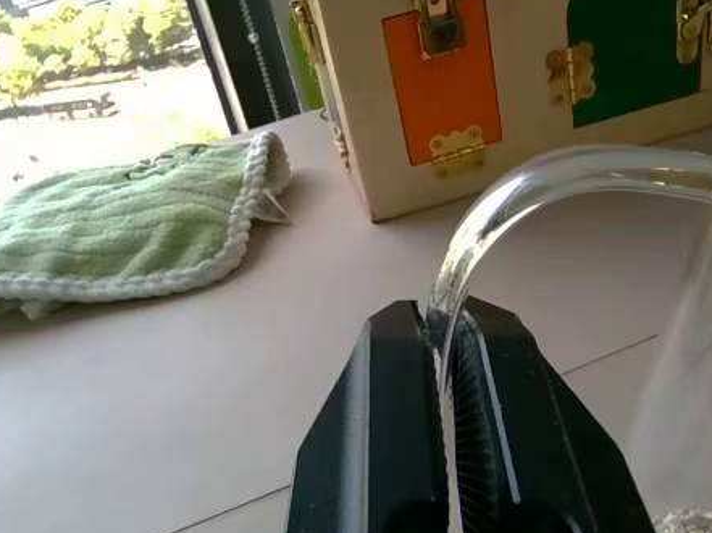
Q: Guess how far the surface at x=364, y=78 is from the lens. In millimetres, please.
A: 280
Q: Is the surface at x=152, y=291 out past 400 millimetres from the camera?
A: no
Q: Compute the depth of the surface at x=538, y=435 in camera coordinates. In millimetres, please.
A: 66
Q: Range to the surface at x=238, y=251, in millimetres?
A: 310
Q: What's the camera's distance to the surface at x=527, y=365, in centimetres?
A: 7.3
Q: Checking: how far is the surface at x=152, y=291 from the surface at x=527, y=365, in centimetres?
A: 25.3
